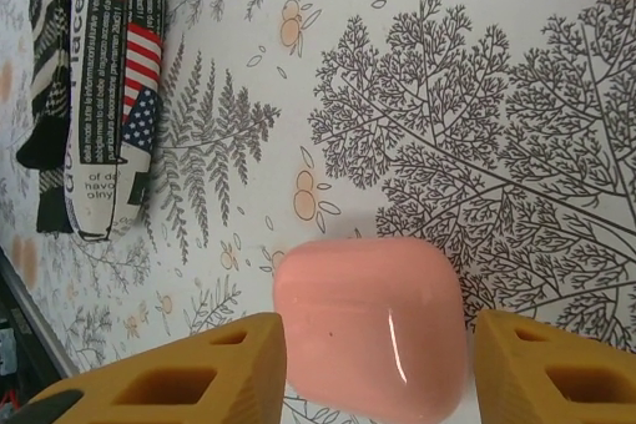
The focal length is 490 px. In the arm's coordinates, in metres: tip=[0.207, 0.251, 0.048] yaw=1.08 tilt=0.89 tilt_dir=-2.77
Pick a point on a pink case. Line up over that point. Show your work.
Pink case: pixel (367, 341)
Where the gripper would land: (435, 320)
Offset right in the image ≈ -0.016 m
Offset up in the image ≈ -0.006 m
Image right, in the arm's axes = (cos(yaw), sin(yaw)) = (cos(1.08), sin(1.08)) = (0.471, 0.882)
Image up, in the arm's axes = (-sin(yaw), cos(yaw)) = (-0.882, 0.471)
Move = offset right × image right + offset up × image up = -0.016 × (0.471, 0.882) + (-0.006) × (-0.882, 0.471) = (-0.002, -0.017) m
New position = tip + move = (0.207, 0.251) + (-0.002, -0.017) = (0.205, 0.234) m
Distance to move = √((-0.002)² + (-0.017)²) = 0.017 m
Lined up to begin with (within 0.02 m)? 0.017 < 0.02, so yes
